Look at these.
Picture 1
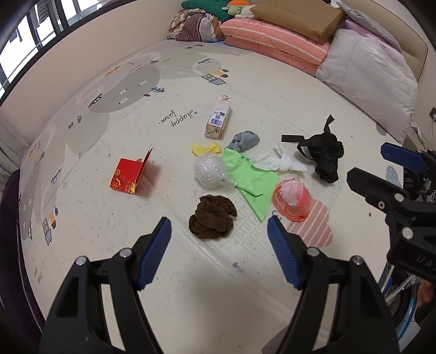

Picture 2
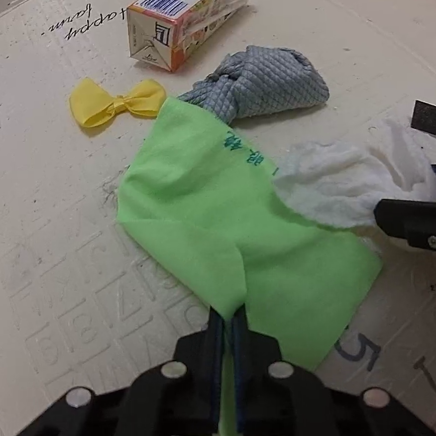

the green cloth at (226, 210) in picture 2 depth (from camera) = 140 mm
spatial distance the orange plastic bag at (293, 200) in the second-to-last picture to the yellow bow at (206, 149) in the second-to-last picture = 228 mm
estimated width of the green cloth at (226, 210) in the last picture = 58 mm
